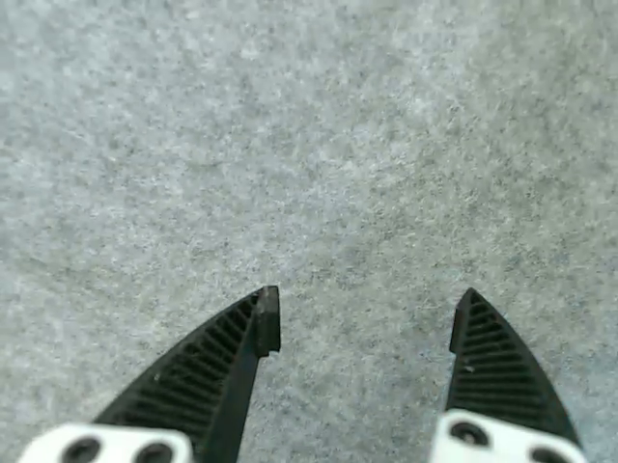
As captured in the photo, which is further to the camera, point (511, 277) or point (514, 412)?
point (511, 277)

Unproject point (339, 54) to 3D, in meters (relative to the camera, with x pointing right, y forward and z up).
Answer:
(0.013, 0.137, 0.054)

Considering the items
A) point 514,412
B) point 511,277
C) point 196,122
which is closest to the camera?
point 514,412

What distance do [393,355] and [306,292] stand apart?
41 millimetres

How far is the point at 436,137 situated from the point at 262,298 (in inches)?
3.08

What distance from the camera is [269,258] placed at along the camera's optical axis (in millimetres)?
151

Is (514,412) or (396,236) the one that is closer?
(514,412)

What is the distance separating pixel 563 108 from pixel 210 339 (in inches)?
5.27

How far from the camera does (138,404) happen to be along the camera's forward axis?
0.272 feet

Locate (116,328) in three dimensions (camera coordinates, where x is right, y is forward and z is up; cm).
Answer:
(-6.3, 15.3, -3.5)

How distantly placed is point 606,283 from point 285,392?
0.13m

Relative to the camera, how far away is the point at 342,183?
0.15 m

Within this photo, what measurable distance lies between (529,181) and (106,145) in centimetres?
14.0

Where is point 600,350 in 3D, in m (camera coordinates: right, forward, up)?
(0.117, 0.170, -0.047)

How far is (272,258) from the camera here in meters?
0.15

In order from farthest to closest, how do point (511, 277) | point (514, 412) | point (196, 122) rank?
point (511, 277), point (196, 122), point (514, 412)

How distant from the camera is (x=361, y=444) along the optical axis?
6.76 inches

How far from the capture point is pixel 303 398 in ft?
0.54

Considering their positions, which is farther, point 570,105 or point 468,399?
point 570,105

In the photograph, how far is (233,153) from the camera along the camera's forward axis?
0.466ft

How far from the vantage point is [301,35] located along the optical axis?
0.442ft

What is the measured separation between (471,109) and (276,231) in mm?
76

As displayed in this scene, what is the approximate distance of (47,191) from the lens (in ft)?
0.46
